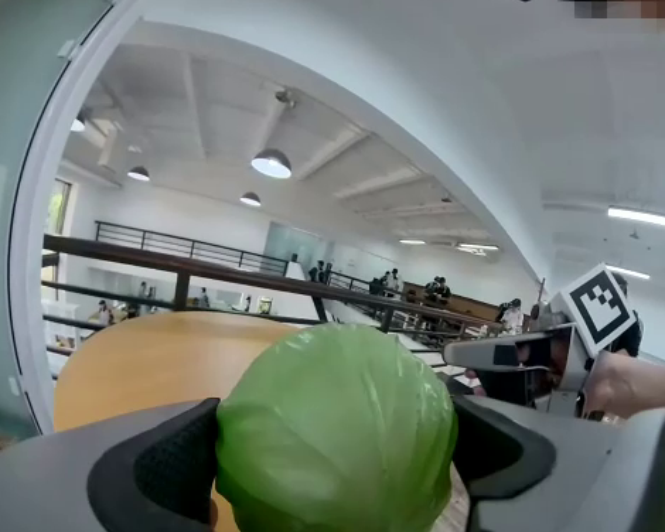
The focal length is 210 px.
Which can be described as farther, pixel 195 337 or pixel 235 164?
pixel 235 164

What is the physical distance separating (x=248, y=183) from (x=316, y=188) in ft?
7.896

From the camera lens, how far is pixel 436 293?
5.341 metres

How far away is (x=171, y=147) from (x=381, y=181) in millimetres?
6000

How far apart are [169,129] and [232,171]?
239.4 cm

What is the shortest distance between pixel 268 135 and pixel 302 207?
10.314 ft

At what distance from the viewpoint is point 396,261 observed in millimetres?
7858

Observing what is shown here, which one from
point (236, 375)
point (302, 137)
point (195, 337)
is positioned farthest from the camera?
point (302, 137)

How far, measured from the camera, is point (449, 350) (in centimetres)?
19.5

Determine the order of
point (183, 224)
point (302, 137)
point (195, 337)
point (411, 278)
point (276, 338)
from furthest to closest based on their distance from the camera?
point (411, 278), point (183, 224), point (302, 137), point (276, 338), point (195, 337)

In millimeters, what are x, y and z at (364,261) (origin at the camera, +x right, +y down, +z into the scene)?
(1204, -201, 8011)

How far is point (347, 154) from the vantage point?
5.218 metres

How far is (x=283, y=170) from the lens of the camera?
285.9cm

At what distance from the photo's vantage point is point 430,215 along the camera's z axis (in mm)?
6270

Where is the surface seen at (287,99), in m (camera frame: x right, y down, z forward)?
(-0.592, -2.256, 2.500)

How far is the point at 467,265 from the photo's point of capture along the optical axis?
6.352 metres

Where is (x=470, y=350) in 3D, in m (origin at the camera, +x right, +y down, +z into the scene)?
(0.141, 0.082, 0.181)

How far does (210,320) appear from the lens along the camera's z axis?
88.0cm

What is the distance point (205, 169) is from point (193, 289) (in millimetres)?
3730

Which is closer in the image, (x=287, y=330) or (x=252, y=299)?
(x=287, y=330)

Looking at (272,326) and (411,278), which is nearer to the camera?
(272,326)

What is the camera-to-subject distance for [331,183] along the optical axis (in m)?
7.055

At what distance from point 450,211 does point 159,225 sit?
8395 mm
